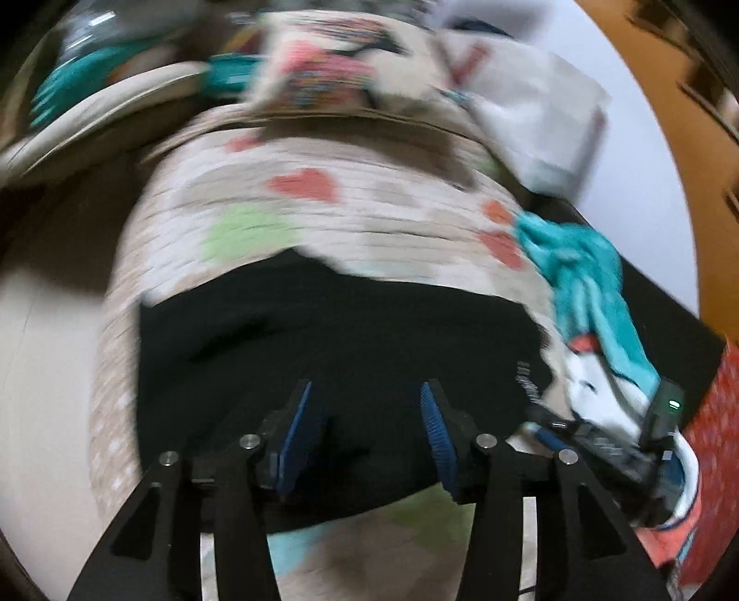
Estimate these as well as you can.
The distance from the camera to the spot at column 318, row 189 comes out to 33.4 centimeters.
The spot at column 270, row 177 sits 31.4 centimeters from the camera.
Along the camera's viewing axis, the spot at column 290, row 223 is 28.9 centimeters out.
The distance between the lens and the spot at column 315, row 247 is 28.6 centimeters.
